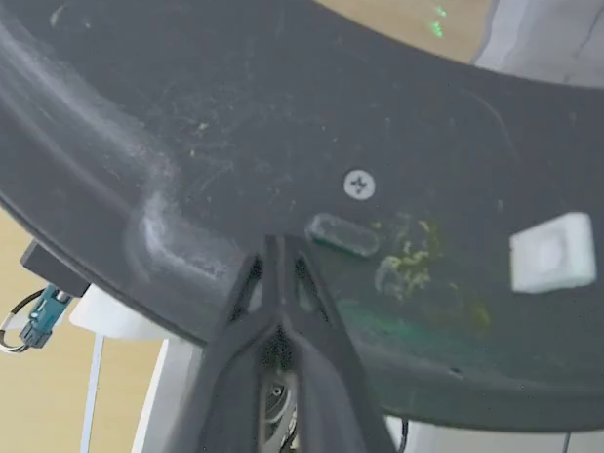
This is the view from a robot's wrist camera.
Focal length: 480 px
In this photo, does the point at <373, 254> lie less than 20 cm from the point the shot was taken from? Yep.
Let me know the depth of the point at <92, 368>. From where the picture was taken, the point at <92, 368> is about 81.3 cm away.
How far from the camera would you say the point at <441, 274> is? The distance between the lens and the point at <441, 274> is 11.5 cm.
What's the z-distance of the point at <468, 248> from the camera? By my estimate, the point at <468, 248> is 11.9 cm from the camera.
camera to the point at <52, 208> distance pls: In this image, the depth of the point at <52, 208> is roughly 10.1 cm.
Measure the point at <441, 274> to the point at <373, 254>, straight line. The straight-line distance between the point at <441, 274> and the point at <373, 254> is 1.7 cm.
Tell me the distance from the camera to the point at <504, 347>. Looking through the camera, the point at <504, 347> is about 11.4 cm away.
